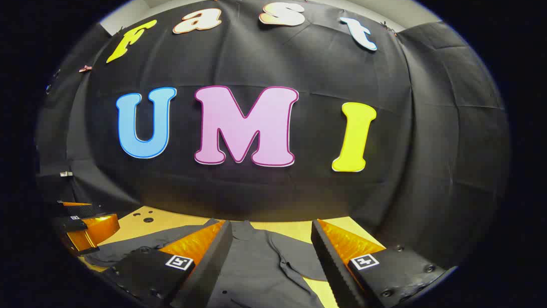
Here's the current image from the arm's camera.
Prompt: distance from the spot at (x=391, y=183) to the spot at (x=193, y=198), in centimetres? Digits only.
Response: 96.2

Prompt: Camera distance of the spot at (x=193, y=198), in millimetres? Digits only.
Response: 592

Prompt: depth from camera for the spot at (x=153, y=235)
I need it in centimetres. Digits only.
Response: 37.0

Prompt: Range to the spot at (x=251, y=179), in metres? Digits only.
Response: 0.581

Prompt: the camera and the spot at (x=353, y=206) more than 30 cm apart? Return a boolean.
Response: true

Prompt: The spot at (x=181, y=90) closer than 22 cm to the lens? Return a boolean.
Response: false

